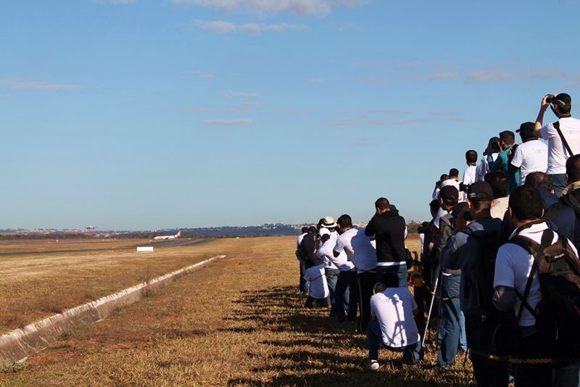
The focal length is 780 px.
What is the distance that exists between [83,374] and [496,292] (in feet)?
22.8

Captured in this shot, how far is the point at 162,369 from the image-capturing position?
1029cm

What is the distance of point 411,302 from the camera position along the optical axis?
9.66m

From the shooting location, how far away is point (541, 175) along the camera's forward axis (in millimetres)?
7281

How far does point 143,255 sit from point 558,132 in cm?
5298

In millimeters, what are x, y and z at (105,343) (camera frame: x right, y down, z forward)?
(-3333, 2718, 14070)

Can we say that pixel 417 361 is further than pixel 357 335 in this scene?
No

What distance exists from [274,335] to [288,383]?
166 inches

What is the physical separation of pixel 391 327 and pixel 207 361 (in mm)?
2898

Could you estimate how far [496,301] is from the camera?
535cm

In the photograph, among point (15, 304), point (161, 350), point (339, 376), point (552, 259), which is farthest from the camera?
point (15, 304)

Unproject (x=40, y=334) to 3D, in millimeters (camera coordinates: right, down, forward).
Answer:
(-5021, 2843, 15703)

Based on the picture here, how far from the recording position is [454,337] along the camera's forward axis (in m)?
9.24

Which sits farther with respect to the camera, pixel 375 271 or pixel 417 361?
pixel 375 271

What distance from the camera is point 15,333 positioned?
47.6ft

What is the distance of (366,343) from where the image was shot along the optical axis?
472 inches

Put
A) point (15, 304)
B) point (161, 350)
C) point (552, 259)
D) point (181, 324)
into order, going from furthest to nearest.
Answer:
point (15, 304), point (181, 324), point (161, 350), point (552, 259)

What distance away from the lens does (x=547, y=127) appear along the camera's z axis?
9.08 metres

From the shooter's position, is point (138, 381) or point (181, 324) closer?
point (138, 381)

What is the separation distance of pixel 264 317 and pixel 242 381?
723 centimetres

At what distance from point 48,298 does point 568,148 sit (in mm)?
16076

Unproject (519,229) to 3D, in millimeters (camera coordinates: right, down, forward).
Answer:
(1572, 246, 5336)

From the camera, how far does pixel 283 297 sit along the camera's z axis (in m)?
22.0
